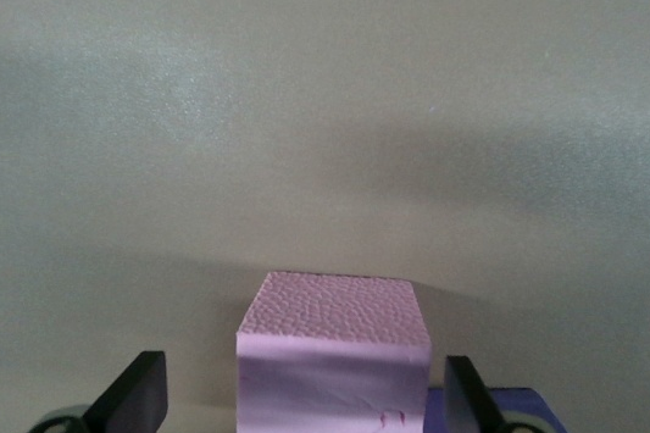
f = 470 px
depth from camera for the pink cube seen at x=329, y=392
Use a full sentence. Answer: Looking through the camera, the pink cube seen at x=329, y=392 is about 5.7 inches away.
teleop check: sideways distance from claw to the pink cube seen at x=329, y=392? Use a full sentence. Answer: With respect to the gripper tips, the lateral displacement of the pink cube seen at x=329, y=392 is 0.3 inches right.
